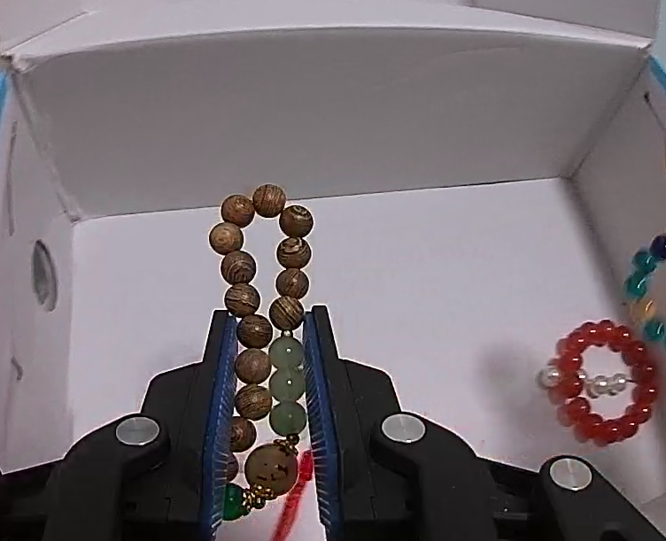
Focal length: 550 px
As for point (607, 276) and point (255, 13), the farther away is point (607, 276).
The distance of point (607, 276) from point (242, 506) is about 12 in.
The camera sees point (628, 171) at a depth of 12 in.
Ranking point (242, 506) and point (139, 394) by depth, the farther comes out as point (139, 394).
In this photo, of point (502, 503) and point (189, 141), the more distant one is point (189, 141).
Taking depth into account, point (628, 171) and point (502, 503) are 11 in apart.
